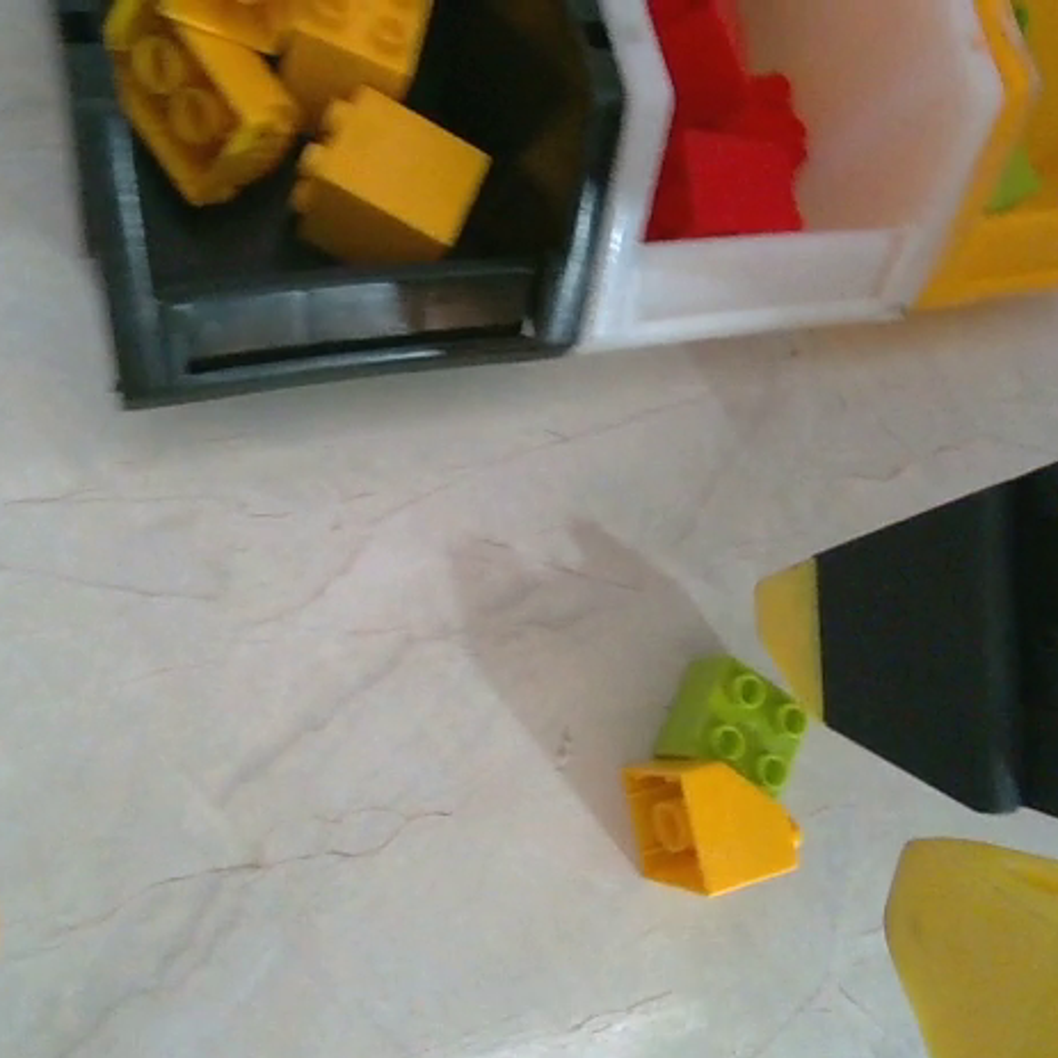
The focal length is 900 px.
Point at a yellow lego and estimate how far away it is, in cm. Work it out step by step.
Location: (389, 183)
Edge pixels: (309, 148), (458, 233)
Apparent size = sqrt((458 - 309)^2 + (233 - 148)^2) = 172 px
Actual size ≈ 4.4 cm
Distance from the camera = focal length * actual size / apparent size = 900 * 4.4 / 172 = 23.0 cm
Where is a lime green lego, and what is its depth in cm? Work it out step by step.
Location: (734, 718)
Edge pixels: (674, 699), (798, 745)
Apparent size = sqrt((798 - 674)^2 + (745 - 699)^2) = 132 px
Actual size ≈ 3.6 cm
Distance from the camera = focal length * actual size / apparent size = 900 * 3.6 / 132 = 24.5 cm
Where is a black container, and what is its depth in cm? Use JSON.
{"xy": [222, 307], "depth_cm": 20.3}
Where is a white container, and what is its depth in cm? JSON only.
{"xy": [896, 85], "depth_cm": 25.9}
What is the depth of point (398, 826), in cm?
23.3
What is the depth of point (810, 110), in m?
0.291
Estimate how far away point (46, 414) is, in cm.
22.7
